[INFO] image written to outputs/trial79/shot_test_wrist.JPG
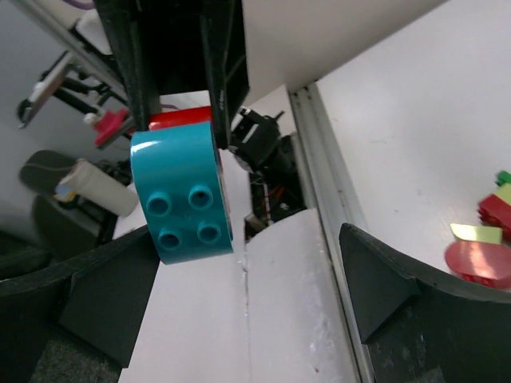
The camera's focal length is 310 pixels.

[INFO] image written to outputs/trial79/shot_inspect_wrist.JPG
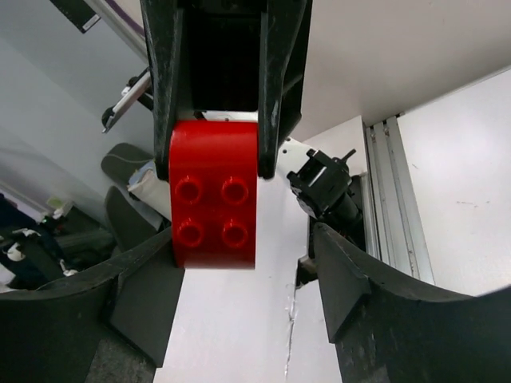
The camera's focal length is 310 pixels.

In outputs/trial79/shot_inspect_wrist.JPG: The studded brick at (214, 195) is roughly 3.0 cm across.
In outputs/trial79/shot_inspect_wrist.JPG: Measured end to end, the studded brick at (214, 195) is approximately 5.5 cm.
